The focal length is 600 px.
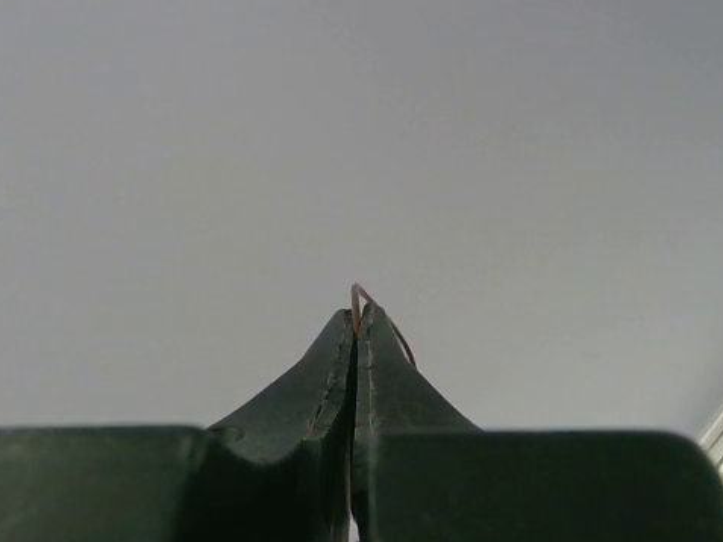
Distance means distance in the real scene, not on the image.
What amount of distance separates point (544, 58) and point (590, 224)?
0.499ft

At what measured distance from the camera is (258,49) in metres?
0.426

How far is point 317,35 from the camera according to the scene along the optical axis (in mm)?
426

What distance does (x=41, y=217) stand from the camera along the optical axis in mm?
462

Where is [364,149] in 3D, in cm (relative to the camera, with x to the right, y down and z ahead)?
(0.3, -9.6, 46.7)

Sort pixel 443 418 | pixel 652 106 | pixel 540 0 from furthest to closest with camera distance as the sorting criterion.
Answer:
pixel 652 106 > pixel 540 0 > pixel 443 418

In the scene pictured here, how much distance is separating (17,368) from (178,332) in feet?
0.443

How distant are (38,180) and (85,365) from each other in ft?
0.539

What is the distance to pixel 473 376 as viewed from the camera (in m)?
0.578

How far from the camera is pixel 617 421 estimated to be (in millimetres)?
624

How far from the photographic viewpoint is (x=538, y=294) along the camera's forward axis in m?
0.542

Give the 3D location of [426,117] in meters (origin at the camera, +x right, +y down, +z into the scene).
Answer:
(0.051, -0.120, 0.459)

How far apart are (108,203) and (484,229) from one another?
0.996 feet

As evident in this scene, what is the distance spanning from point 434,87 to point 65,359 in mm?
379

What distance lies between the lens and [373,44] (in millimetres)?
432

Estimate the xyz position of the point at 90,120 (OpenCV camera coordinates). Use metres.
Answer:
(-0.198, -0.110, 0.437)

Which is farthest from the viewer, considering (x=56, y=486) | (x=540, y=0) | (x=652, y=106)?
(x=652, y=106)

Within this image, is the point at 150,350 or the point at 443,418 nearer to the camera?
the point at 443,418

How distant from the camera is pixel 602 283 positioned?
54.3 cm

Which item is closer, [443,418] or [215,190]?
[443,418]

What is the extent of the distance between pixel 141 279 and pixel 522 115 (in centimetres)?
33.5

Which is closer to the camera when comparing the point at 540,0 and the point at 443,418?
the point at 443,418

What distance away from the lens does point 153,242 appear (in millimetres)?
487
